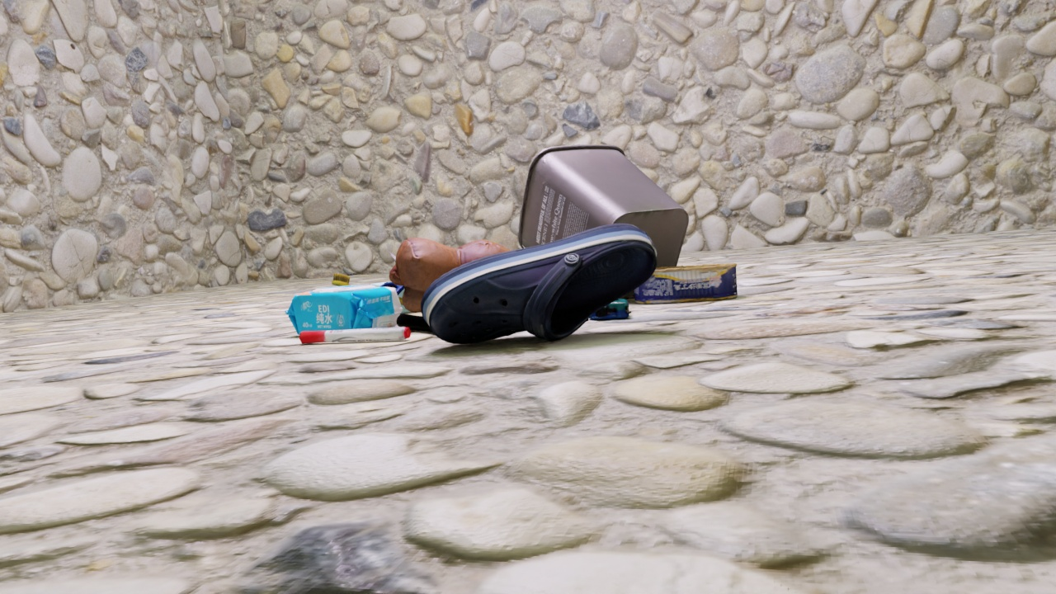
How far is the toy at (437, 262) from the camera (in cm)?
114.2
